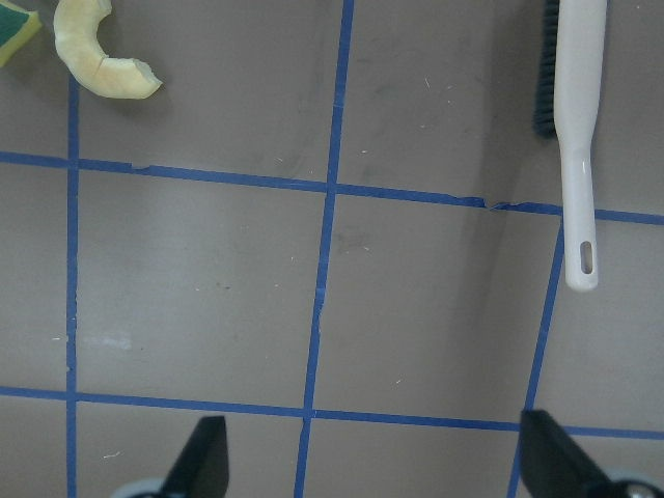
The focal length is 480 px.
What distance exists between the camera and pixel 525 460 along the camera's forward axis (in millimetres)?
142

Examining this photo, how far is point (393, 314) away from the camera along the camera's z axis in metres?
0.49

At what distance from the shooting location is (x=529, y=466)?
139 millimetres

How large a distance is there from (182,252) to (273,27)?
227mm

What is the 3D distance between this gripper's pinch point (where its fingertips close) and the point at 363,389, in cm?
35.9

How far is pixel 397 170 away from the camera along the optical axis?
1.524 ft

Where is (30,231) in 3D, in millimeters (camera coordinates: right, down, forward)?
(-292, -18, 462)

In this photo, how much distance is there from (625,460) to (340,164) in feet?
1.50

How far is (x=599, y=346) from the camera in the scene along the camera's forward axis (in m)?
0.51

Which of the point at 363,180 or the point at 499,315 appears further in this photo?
the point at 499,315

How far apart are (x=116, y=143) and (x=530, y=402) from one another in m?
0.50

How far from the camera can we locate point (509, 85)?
45.4 cm

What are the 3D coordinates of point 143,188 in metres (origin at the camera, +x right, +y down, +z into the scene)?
(-0.181, -0.059, 0.458)

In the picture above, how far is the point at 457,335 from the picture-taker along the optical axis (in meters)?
0.50

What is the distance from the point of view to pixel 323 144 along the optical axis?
0.46 meters

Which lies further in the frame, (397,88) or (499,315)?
(499,315)

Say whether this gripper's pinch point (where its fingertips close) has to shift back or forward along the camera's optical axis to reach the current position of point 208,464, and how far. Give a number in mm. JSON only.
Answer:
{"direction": "back", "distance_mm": 37}

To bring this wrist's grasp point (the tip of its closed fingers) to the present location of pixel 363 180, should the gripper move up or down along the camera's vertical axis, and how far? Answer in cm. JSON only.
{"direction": "up", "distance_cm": 12.6}

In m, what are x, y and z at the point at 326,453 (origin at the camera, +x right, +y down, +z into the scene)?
(-0.008, 0.220, 0.521)

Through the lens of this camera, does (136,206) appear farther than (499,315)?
No

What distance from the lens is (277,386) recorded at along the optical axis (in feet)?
1.65

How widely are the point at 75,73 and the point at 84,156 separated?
0.07 meters

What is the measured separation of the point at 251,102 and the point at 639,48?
36.9cm

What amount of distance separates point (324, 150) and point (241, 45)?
4.75 inches

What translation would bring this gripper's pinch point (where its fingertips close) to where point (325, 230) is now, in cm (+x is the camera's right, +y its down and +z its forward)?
(-2.0, -7.7, 31.3)
